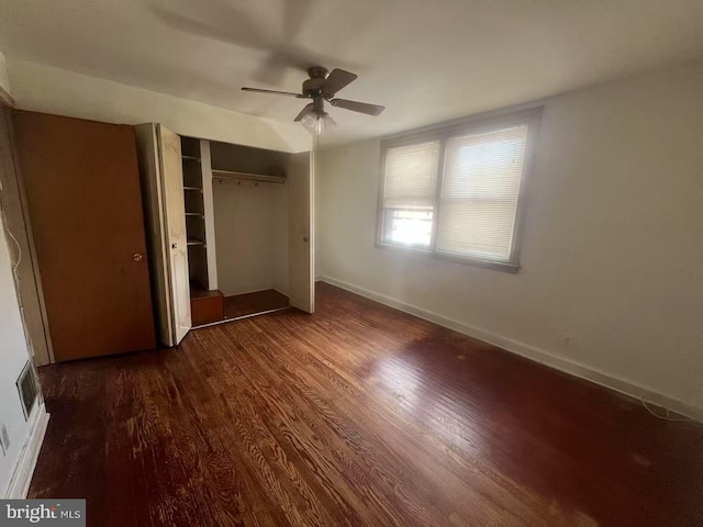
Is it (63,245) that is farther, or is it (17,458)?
(63,245)

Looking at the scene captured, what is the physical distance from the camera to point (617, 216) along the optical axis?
220 centimetres

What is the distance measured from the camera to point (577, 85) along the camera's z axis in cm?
224

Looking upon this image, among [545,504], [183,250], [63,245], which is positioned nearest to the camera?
[545,504]

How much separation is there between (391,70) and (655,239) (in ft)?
7.67

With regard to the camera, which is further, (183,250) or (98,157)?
(183,250)

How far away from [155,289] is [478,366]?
10.6 ft

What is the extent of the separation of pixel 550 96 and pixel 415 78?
126 centimetres

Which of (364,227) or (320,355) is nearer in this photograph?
(320,355)

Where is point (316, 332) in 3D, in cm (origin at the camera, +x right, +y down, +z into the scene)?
(-40, 80, 323)

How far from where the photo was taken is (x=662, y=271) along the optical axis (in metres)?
2.05

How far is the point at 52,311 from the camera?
2.34 m

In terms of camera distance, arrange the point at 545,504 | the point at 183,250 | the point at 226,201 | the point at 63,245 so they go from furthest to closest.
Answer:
the point at 226,201
the point at 183,250
the point at 63,245
the point at 545,504

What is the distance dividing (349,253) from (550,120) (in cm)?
319

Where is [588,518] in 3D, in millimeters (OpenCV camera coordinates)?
(1124, 1213, 1322)

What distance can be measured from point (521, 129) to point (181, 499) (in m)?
3.70

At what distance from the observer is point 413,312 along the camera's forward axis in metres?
3.86

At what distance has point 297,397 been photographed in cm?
210

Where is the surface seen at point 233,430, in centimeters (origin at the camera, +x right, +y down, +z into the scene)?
(-75, 107, 177)

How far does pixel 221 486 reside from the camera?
141 cm

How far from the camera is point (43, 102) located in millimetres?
2275

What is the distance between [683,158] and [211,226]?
4329 mm

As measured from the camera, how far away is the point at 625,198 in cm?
216
